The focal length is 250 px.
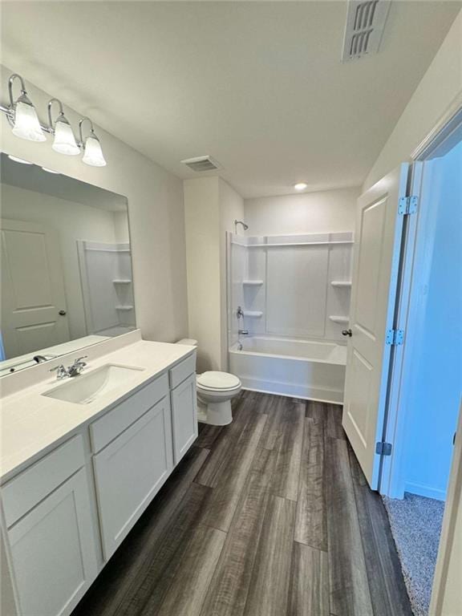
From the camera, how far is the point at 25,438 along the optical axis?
2.96ft

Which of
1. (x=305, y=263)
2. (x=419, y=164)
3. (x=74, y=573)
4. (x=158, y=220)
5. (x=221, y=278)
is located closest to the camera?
(x=74, y=573)

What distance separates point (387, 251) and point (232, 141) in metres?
1.35

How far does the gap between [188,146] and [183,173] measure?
58 cm

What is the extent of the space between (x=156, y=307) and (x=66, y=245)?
971 millimetres

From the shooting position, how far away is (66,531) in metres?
0.95

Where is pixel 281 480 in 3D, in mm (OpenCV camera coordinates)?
(353, 1197, 1743)

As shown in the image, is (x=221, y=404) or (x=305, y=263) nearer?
(x=221, y=404)

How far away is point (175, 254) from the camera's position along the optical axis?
2.59m

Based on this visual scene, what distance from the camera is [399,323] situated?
4.75 ft

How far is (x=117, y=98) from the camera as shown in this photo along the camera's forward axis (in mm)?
1412

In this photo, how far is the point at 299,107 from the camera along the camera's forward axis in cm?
151

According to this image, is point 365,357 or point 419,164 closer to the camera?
point 419,164

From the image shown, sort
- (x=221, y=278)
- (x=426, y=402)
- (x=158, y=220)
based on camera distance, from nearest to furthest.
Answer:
1. (x=426, y=402)
2. (x=158, y=220)
3. (x=221, y=278)

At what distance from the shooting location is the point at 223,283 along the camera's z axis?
9.25ft

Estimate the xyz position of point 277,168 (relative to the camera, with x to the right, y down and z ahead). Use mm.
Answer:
(444, -1340, 2424)

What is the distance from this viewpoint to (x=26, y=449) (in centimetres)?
84

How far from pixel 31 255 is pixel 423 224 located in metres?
2.06

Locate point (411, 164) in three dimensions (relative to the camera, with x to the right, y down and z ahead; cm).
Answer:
(97, -77, 135)

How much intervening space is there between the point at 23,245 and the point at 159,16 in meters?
1.15

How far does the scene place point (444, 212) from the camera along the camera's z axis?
1.41m

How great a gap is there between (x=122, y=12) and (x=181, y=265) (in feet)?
6.21

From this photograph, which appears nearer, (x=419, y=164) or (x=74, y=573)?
(x=74, y=573)
